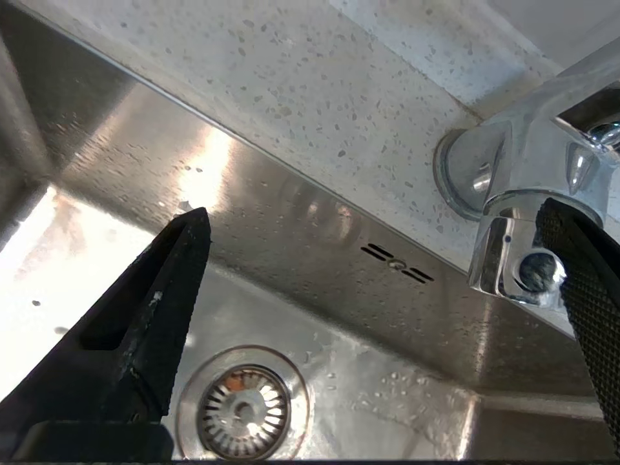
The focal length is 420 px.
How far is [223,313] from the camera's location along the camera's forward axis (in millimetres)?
379

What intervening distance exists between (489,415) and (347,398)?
14.8cm

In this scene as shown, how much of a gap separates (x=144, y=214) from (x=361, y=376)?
251 millimetres

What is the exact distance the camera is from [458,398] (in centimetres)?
44.2

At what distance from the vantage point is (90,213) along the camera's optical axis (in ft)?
1.159

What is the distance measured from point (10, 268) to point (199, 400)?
17.8cm

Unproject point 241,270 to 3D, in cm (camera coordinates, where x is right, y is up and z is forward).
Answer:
(-5.9, -3.4, 37.3)

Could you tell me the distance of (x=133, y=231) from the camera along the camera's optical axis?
360 millimetres

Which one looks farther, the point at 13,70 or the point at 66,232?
the point at 66,232

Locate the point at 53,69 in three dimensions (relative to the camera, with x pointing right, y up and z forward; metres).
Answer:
(-0.118, 0.075, 0.202)

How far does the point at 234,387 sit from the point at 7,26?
0.297m

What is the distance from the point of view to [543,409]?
364 millimetres

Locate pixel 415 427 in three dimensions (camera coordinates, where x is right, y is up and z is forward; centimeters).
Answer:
(10.8, -20.0, 42.1)

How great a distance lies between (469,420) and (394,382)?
9.2 centimetres

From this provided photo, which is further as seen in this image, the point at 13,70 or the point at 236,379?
the point at 236,379

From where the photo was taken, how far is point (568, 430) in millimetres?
338

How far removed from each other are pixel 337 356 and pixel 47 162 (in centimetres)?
29.1

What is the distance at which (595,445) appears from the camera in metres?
0.315

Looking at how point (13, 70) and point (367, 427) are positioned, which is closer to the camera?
point (13, 70)

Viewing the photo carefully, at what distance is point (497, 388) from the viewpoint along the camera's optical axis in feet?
1.318

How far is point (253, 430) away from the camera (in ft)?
1.216
